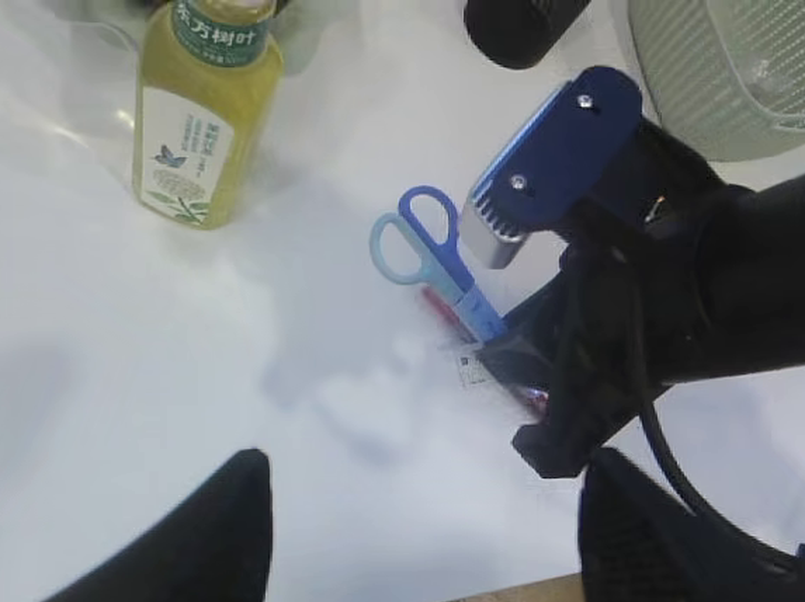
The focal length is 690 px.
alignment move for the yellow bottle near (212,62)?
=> Left 9.3 cm, up 6.6 cm
